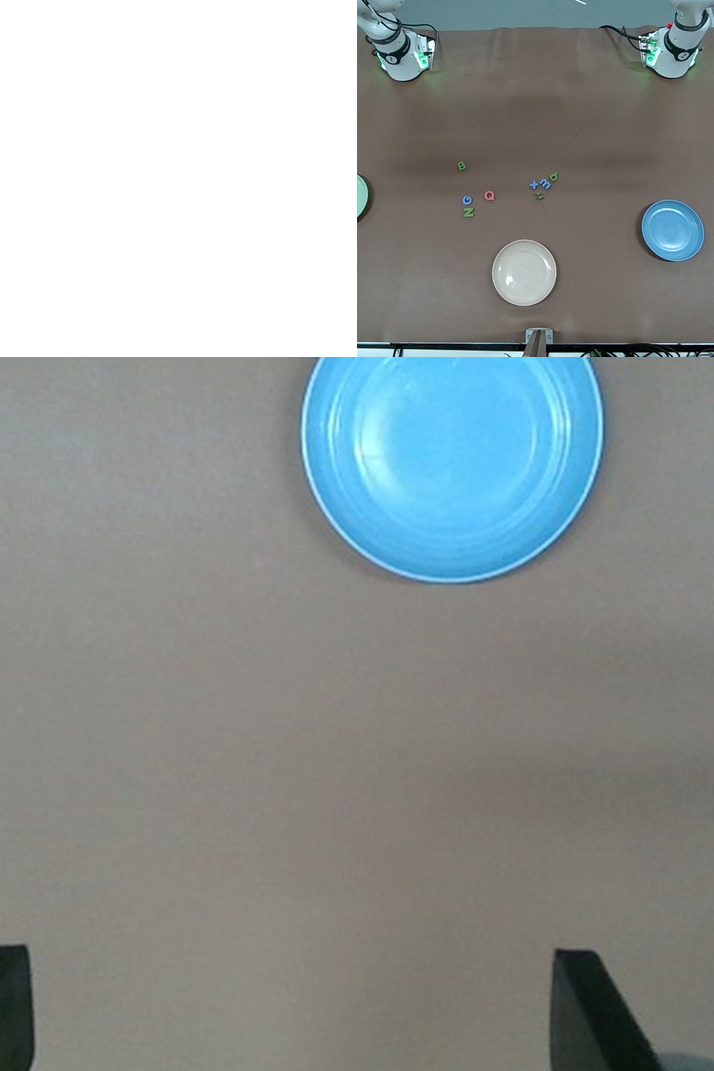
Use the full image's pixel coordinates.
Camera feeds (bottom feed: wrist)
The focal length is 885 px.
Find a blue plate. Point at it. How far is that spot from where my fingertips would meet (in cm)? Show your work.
Where the fingertips would meet: pixel (290, 1000), depth ≈ 16.4 cm
Blue plate: pixel (453, 430), depth ≈ 60.4 cm
Ahead = object depth − fingertip depth = 60.4 − 16.4 = 44.0 cm
Right of the fingertips ≈ 8.4 cm
Down from the fingertips ≈ -22.4 cm
Distance = √(ahead² + right² + down²) = √(44.0² + 8.4² + (-22.4)²) = 50.1 cm
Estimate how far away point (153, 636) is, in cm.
64.1
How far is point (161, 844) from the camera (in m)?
0.663
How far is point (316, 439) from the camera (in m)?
0.596
